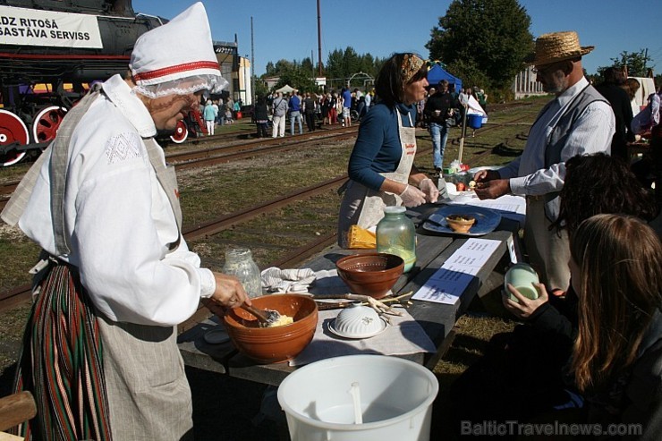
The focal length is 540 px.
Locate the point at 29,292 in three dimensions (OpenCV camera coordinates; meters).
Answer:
(-2.83, 0.68, 5.09)

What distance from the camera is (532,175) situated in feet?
11.4

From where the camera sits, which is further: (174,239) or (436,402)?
(436,402)

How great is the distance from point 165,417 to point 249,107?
4016cm

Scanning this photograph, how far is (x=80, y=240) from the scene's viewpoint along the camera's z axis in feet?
4.94

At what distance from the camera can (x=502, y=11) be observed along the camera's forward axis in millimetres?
62531

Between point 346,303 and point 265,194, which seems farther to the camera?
point 265,194

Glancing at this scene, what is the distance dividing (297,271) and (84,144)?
1.50 metres

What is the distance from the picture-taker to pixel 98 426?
1784 mm

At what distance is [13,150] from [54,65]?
3034mm

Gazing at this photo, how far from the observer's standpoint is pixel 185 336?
231 cm

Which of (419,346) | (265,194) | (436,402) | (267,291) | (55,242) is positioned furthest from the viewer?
(265,194)

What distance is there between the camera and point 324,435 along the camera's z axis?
4.17 ft

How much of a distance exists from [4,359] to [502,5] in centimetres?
6750

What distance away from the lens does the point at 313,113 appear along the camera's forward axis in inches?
1000

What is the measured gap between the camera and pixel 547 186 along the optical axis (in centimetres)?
343

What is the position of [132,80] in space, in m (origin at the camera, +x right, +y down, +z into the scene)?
(-0.67, -0.48, 1.85)

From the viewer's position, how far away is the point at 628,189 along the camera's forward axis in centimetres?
273

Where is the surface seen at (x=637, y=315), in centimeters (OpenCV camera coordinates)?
(100, 31, 177)

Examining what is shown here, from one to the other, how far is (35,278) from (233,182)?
921cm

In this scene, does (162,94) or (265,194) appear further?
(265,194)

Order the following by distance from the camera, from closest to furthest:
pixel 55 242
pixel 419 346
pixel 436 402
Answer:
pixel 55 242 → pixel 419 346 → pixel 436 402

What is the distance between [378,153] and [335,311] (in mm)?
1481
